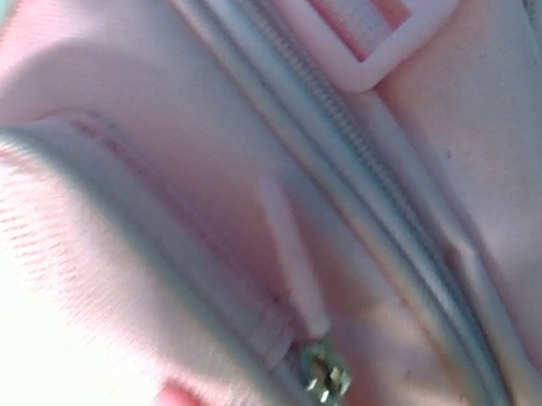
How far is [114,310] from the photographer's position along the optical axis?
103mm

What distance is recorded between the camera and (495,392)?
109mm

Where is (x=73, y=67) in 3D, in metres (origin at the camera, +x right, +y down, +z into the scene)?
(-0.046, -0.031, 0.118)

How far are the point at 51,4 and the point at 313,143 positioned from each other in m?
0.068

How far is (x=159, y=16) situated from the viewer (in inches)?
4.53

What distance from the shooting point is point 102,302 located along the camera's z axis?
10.4 cm

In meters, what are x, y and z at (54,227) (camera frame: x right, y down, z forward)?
(-0.045, 0.005, 0.104)

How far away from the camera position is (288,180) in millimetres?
109

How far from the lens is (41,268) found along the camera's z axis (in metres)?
0.107

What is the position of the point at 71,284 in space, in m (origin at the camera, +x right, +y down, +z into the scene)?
(-0.043, 0.017, 0.106)

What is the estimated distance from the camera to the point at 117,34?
0.116 meters

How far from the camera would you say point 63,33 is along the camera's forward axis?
11.7 cm

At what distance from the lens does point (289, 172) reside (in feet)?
0.359
